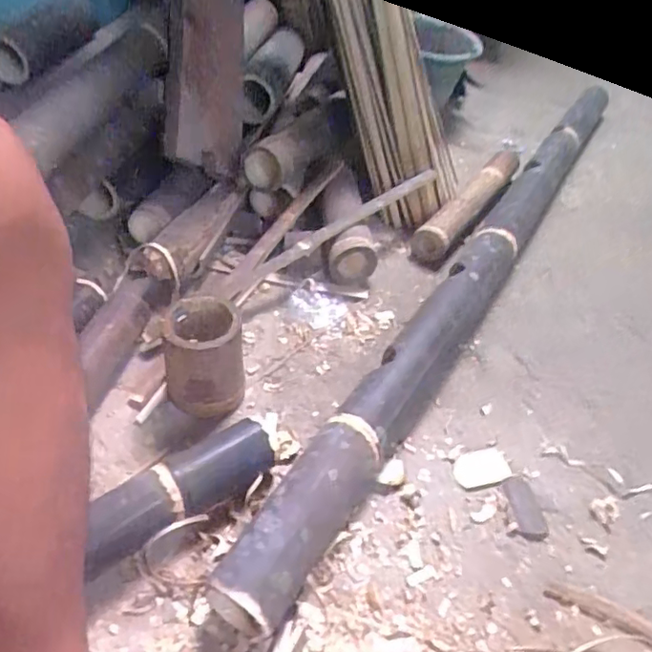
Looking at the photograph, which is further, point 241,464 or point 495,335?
point 495,335

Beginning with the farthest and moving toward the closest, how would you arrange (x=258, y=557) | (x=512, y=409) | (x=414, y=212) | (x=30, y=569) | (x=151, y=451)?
1. (x=414, y=212)
2. (x=512, y=409)
3. (x=151, y=451)
4. (x=258, y=557)
5. (x=30, y=569)

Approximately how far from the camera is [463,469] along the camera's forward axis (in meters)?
0.669

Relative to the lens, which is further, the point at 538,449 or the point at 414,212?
the point at 414,212

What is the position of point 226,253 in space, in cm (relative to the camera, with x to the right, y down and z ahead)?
(-14.8, -10.8, 87.8)

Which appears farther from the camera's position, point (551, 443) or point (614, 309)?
point (614, 309)

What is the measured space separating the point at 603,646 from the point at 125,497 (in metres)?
0.452

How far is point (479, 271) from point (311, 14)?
36.47 inches

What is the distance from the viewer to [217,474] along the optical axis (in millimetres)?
576

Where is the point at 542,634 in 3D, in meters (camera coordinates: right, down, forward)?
(0.199, 0.284, 0.547)

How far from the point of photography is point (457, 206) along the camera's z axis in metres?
0.962

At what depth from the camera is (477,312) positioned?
2.519 ft

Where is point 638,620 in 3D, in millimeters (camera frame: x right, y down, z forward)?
(297, 280, 566)

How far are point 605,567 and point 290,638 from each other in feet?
1.069

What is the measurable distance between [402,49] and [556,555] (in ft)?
2.674

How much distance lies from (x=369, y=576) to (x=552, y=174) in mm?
812

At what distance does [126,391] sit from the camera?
2.247 feet

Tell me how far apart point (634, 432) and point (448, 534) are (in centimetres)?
29.2

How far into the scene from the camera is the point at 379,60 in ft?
3.411

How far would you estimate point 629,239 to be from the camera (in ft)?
3.353

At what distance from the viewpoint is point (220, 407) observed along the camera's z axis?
667 mm

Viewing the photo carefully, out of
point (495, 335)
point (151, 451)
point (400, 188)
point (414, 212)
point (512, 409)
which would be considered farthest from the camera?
point (414, 212)

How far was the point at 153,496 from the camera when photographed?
0.530 meters
